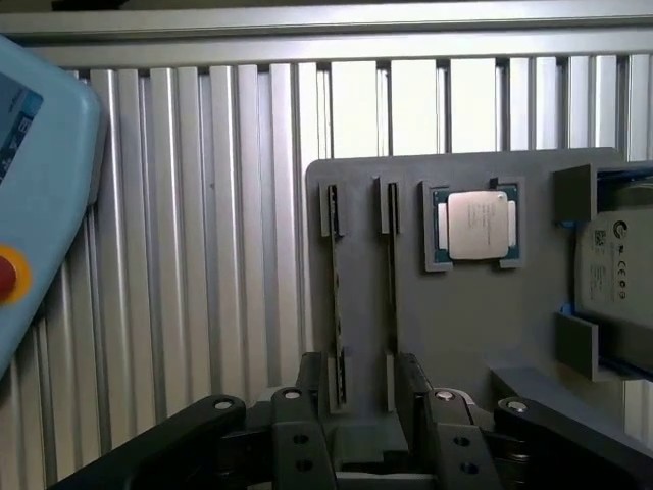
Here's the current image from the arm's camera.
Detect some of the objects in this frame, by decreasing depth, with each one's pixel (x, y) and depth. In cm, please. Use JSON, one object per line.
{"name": "gray plastic tray", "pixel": [465, 321], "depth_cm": 26.7}
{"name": "silver computer processor", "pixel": [479, 228], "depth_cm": 25.0}
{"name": "light blue teach pendant", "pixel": [53, 125], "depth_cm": 23.4}

